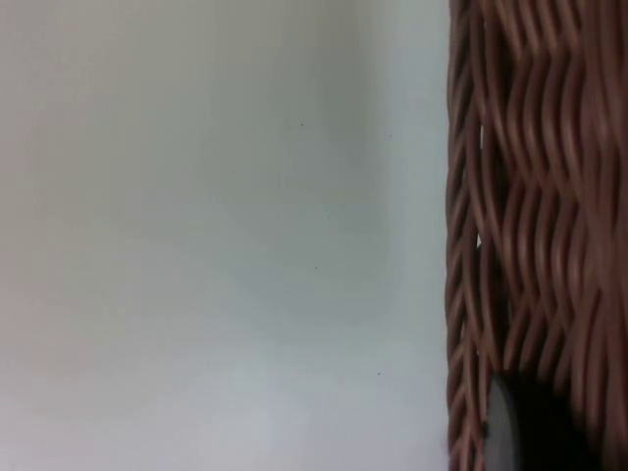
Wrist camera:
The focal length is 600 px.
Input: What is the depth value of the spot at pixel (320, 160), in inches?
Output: It's about 13.5 in away.
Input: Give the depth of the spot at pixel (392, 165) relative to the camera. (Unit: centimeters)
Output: Estimated at 36.5 cm.
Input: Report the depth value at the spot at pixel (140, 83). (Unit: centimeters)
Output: About 29.9 cm.
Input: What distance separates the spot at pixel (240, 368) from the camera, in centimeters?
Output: Roughly 33.5 cm.
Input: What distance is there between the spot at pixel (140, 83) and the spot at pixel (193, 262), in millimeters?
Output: About 93 mm apart.
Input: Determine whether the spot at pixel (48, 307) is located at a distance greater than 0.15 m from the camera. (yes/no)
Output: yes
